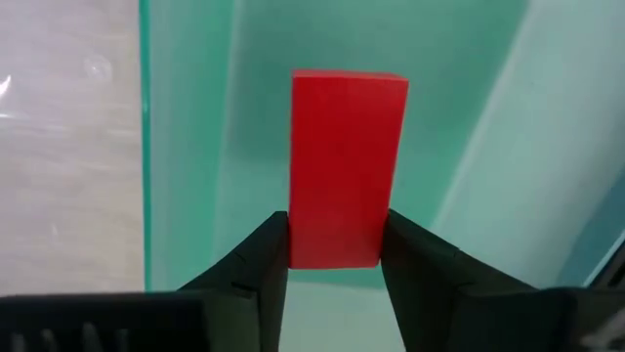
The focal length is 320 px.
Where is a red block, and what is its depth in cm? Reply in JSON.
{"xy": [348, 103], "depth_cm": 8.1}
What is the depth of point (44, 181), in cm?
14.1
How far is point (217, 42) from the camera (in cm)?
12.2
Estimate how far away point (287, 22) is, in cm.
12.1
